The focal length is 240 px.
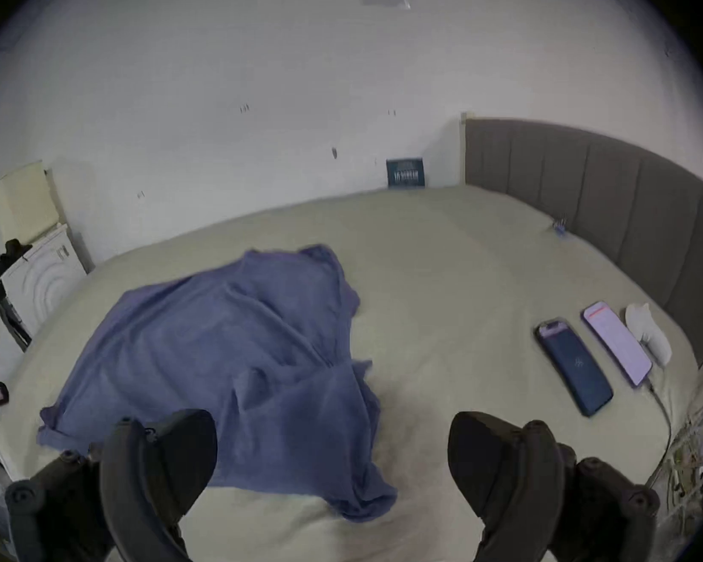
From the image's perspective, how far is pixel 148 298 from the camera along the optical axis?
0.419 metres

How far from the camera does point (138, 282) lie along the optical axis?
56.2cm

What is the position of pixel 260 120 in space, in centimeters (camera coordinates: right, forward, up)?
(-36.2, 82.6, 68.1)

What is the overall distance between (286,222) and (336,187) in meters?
0.386

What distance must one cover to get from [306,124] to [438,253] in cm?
80.7

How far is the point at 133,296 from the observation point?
0.458 metres

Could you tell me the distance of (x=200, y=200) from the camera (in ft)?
3.101

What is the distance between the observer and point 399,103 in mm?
868

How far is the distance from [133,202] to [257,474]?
1370 millimetres

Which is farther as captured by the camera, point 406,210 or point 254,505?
point 406,210

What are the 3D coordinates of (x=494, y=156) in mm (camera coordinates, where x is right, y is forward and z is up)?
(530, 724, 465)

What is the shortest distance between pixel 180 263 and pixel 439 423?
765mm

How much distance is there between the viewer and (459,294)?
1.184ft

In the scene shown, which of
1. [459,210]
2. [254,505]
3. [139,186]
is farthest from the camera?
[139,186]

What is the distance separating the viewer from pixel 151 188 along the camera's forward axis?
0.854 metres

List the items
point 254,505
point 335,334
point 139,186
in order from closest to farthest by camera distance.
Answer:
point 254,505
point 335,334
point 139,186

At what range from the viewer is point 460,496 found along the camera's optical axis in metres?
0.141

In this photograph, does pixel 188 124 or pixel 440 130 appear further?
pixel 440 130

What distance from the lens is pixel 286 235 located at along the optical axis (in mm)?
656

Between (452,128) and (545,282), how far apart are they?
0.936 m

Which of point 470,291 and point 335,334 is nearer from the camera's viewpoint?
point 335,334

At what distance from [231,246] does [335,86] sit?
780 millimetres

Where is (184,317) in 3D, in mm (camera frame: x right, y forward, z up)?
(-301, 364, -62)
